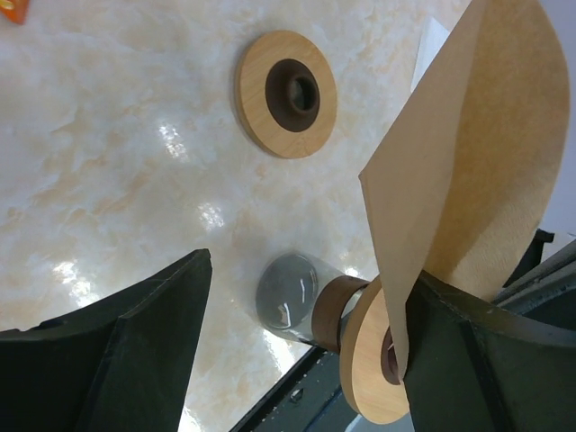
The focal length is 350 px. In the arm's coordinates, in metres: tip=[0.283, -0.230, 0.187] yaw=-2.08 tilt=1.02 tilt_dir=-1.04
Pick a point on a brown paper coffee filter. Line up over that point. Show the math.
Brown paper coffee filter: at (459, 179)
Spot straight below the gripper: (162, 233)
Error right in the picture ≈ 0.012 m
Error up in the picture ≈ 0.032 m
Picture right, in the arm's axes = (cos(yaw), sin(yaw)) = (cos(-2.08), sin(-2.08)) = (-0.487, -0.873)
Picture up, in the arm's axes = (-sin(yaw), cos(yaw)) = (0.873, -0.487)
Move = error right × picture right + error up × picture up = 0.012 × (-0.487, -0.873) + 0.032 × (0.873, -0.487) = (0.022, -0.026) m
Target = tip + move = (0.283, -0.230) + (0.022, -0.026) = (0.305, -0.256) m
Distance to move = √(0.022² + (-0.026)²) = 0.034 m
Lined up before moving (within 0.02 m)? 0.034 ≥ 0.02, so no
